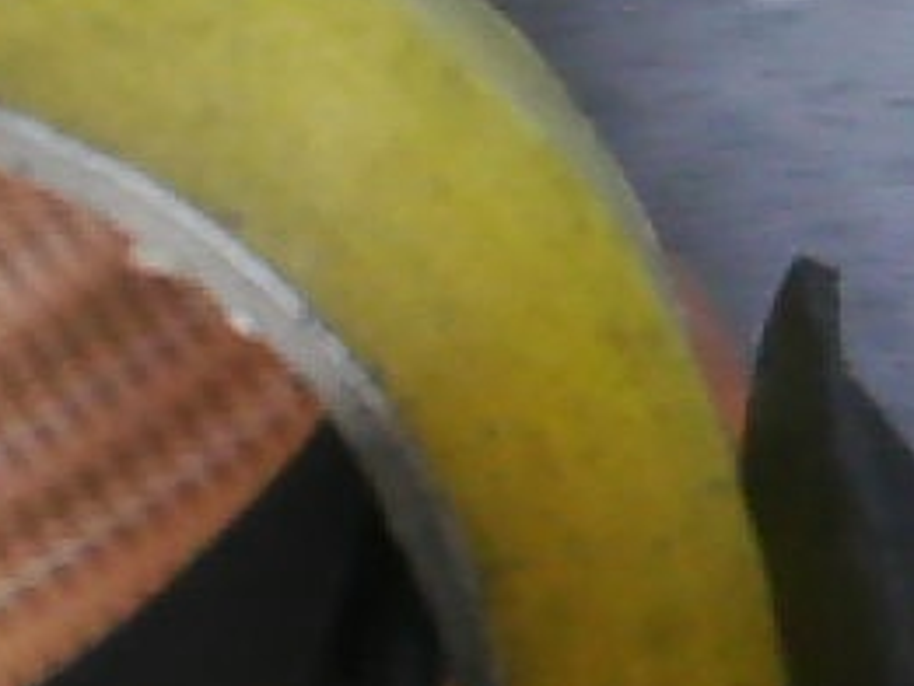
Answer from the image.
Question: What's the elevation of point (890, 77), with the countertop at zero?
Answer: 0.0 cm.

